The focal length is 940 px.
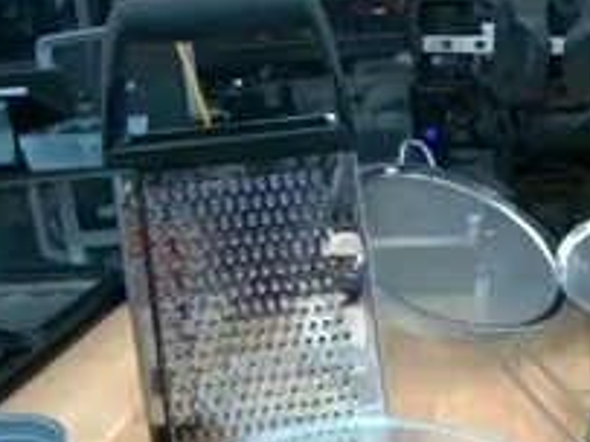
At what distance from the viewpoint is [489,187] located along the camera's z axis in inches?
27.94

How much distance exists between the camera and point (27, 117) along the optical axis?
7.465 feet

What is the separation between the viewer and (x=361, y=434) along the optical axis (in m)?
0.44

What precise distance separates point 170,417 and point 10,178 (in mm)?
1837

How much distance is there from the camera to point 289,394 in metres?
0.45

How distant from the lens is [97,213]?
3.42 m

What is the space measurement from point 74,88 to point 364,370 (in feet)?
7.36

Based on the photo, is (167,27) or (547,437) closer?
(167,27)

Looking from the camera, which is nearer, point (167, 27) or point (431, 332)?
point (167, 27)

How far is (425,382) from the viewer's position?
23.24 inches

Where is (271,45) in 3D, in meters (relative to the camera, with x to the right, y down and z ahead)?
(-0.009, -0.078, 0.440)

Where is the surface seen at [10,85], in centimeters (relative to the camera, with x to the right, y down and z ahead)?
(-67.9, -31.7, 240.2)

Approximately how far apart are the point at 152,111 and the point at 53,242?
318.1 cm

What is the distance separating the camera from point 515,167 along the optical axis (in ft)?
2.32

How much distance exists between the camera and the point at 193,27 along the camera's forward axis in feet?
1.42

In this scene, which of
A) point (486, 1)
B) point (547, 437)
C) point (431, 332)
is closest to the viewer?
point (547, 437)

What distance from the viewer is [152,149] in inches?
16.71

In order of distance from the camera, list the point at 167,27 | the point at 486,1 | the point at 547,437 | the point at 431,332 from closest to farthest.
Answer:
1. the point at 167,27
2. the point at 547,437
3. the point at 486,1
4. the point at 431,332

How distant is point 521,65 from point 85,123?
1.94m

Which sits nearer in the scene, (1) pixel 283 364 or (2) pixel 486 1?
(1) pixel 283 364

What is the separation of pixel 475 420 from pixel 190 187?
0.728 ft

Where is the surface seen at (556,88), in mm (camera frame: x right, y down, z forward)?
(151, -75, 540)

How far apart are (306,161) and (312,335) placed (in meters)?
0.08
